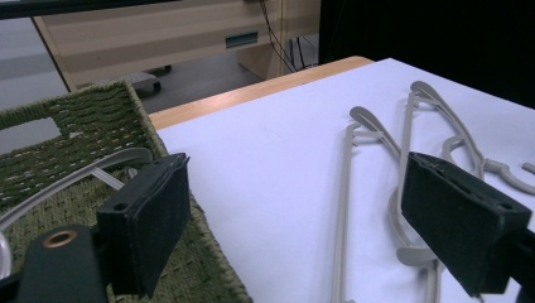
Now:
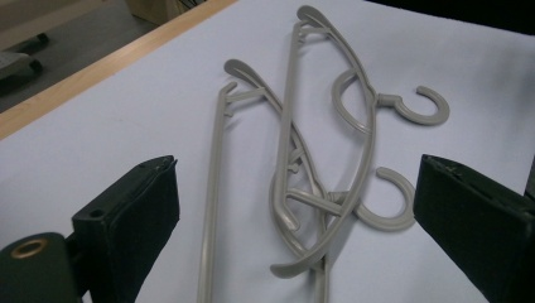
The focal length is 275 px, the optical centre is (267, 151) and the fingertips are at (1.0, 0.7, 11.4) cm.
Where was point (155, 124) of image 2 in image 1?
[292, 139]
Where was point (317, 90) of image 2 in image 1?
[426, 145]
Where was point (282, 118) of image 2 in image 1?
[400, 155]
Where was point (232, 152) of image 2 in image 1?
[354, 172]
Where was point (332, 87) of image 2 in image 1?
[443, 145]
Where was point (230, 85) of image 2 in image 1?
[356, 124]
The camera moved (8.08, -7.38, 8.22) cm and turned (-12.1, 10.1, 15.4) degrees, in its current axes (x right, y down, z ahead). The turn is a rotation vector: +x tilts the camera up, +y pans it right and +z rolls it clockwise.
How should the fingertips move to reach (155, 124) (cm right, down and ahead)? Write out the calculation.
Same point in image 1: (292, 139)
Lens distortion: small
Without the rotation = (292, 139) rotated by (12.1, -10.1, -15.4) degrees = (232, 80)
Parallax in x = 232 - 155 = 77 px
Pixels from centre = 232 - 267 = -35 px
Depth = (focal length × move right - pixels from centre × move ahead) / parallax = (275 × 8.08 - (-35) × 8.22) / 77 = (2222 - (-287.7)) / 77 = 2509.7 / 77 = 32.6 cm
Right of the camera = (x - centre x) × depth / focal length = (155 - 267) × 32.6 / 275 = -13.3 cm
Down from the camera = (y - centre y) × depth / focal length = (124 - 151) × 32.6 / 275 = -3.2 cm
From the fingertips = (right, down, depth) - fingertips = (-13.3, -3.2, 32.6) - (1.0, 0.7, 11.4) = (-14.3, -3.9, 21.2) cm
If I closed now, would that point be between the fingertips? no
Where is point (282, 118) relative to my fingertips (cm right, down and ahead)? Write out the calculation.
Same point in image 1: (400, 155)
Lens distortion: small
Without the rotation = (400, 155) rotated by (12.1, -10.1, -15.4) degrees = (337, 70)
Parallax in x = 337 - 282 = 55 px
Pixels from centre = 337 - 267 = 70 px
Depth = (focal length × move right - pixels from centre × move ahead) / parallax = (275 × 8.08 - 70 × 8.22) / 55 = (2222 - 575.4) / 55 = 1646.6 / 55 = 29.9 cm
Right of the camera = (x - centre x) × depth / focal length = (282 - 267) × 29.9 / 275 = 1.6 cm
Down from the camera = (y - centre y) × depth / focal length = (118 - 151) × 29.9 / 275 = -3.6 cm
From the fingertips = (right, down, depth) - fingertips = (1.6, -3.6, 29.9) - (1.0, 0.7, 11.4) = (0.6, -4.3, 18.5) cm
If I closed now, would that point be between the fingertips? no
